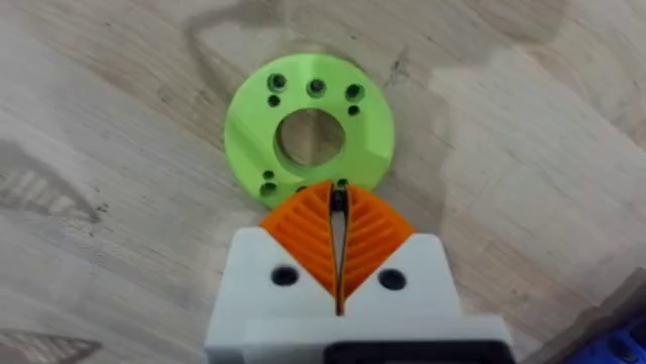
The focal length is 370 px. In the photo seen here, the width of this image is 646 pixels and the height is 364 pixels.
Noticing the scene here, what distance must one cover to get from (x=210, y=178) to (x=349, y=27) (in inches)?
4.52

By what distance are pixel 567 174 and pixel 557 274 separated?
0.073 metres

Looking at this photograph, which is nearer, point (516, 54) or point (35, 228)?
point (516, 54)

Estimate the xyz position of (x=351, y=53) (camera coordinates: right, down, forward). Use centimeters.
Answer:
(1.3, -6.5, 19.3)

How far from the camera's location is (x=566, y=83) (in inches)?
7.92

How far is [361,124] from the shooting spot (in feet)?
0.612

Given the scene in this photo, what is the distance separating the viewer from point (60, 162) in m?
0.212

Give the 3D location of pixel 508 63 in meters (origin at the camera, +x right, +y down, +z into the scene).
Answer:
(0.096, -0.061, 0.197)

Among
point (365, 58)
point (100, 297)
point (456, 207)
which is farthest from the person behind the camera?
point (100, 297)

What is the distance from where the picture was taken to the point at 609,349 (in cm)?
24.5

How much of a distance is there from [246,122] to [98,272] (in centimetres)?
15.1

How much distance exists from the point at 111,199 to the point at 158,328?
99 mm

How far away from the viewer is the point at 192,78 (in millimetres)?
196

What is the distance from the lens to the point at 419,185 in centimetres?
22.1

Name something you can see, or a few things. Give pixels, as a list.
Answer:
- ring (309,133)

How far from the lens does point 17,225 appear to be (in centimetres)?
22.7

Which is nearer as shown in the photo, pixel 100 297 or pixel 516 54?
pixel 516 54

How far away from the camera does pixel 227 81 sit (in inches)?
7.76
